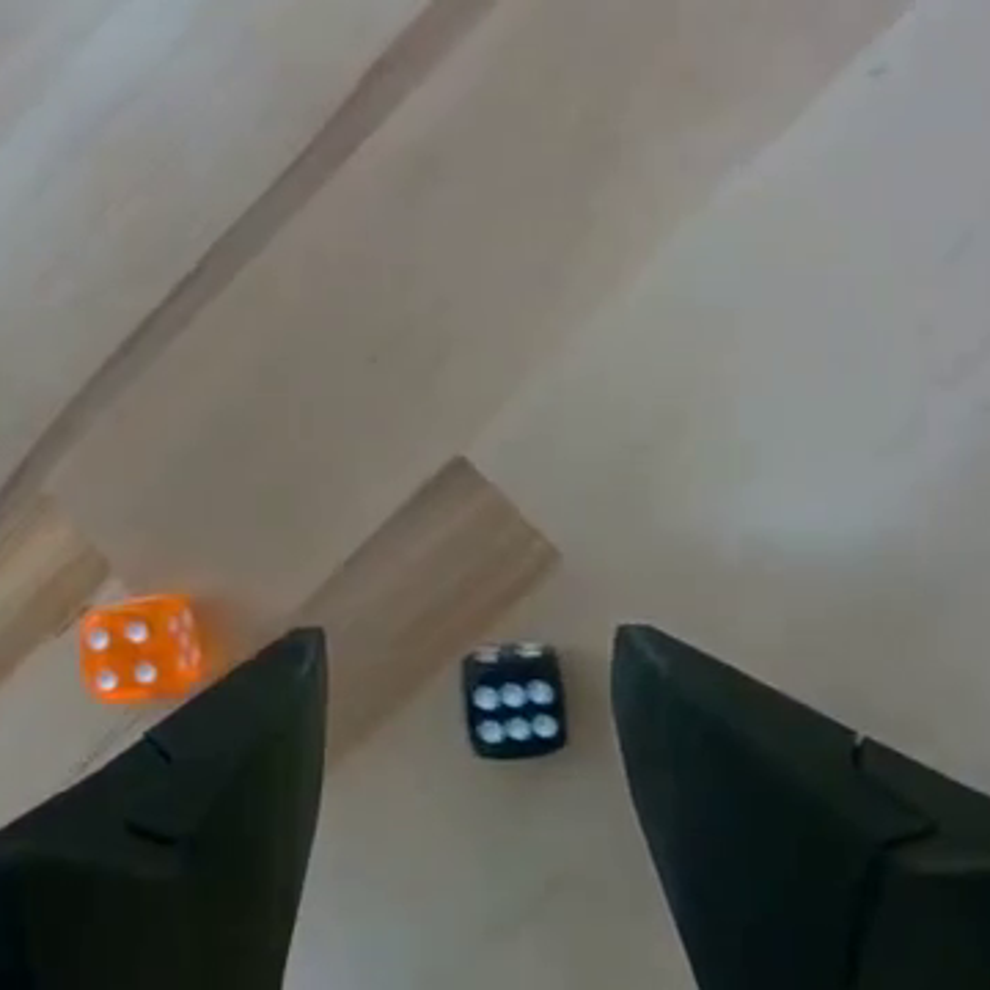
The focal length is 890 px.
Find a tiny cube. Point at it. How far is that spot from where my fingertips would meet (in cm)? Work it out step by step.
Where the fingertips would meet: at (478, 658), depth ≈ 11.0 cm
Tiny cube: at (512, 688), depth ≈ 12.1 cm
Ahead = object depth - fingertip depth = 12.1 - 11.0 = 1.1 cm
Right of the fingertips ≈ 0.6 cm
Down from the fingertips ≈ 0.6 cm
Distance = √(ahead² + right² + down²) = √(1.1² + 0.6² + 0.6²) = 1.4 cm
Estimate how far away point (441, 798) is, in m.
0.136
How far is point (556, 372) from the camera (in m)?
0.133
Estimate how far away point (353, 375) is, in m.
0.137
